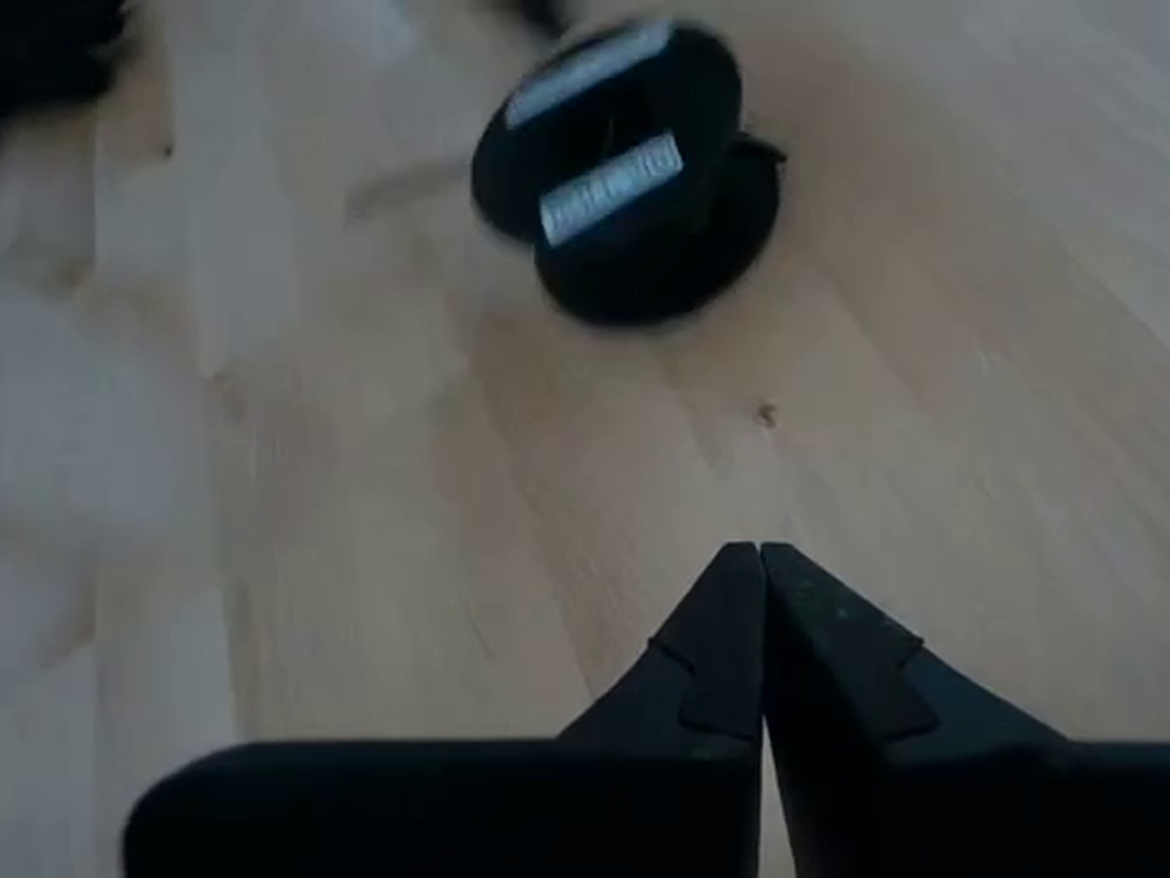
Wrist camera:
Looking at the small round black spool, how wide is it?
A: 10 centimeters
B: 6 centimeters
Answer: B
From where this photo was taken, how far away is the small round black spool?
A: 50 centimeters
B: 29 centimeters
C: 16 centimeters
Answer: C
